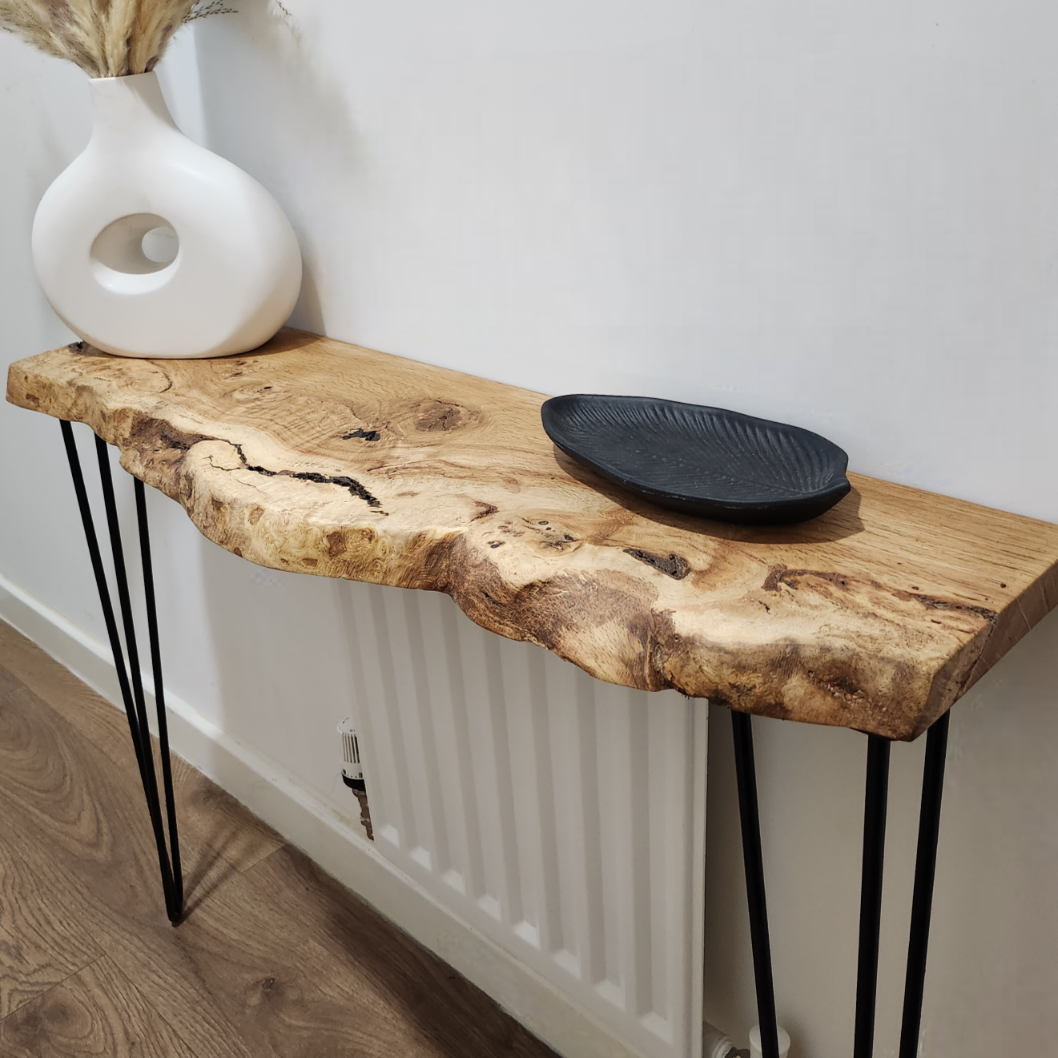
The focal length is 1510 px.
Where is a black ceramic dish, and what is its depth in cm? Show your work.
Position in the image: (701, 457)
Opposite edges: (541, 417), (847, 491)
Apparent size = √((847 - 541)² + (491 - 417)²) = 315 px
Real size ≈ 25.8 cm
Depth = focal length · real size / apparent size = 1510 · 25.8 / 315 = 123.7 cm
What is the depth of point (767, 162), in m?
1.248
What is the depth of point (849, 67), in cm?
118.7
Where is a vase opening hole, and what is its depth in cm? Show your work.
Position in the image: (134, 249)
Opposite edges: (92, 266), (174, 231)
Apparent size = √((174 - 92)² + (266 - 231)²) = 89 px
Real size ≈ 9.5 cm
Depth = focal length · real size / apparent size = 1510 · 9.5 / 89 = 161.2 cm
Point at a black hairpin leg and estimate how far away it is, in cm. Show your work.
Position in the image: (134, 658)
Opposite edges: (70, 425), (180, 916)
Apparent size = √((180 - 70)² + (916 - 425)²) = 503 px
Real size ≈ 63.6 cm
Depth = focal length · real size / apparent size = 1510 · 63.6 / 503 = 190.9 cm
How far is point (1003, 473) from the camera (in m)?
1.208
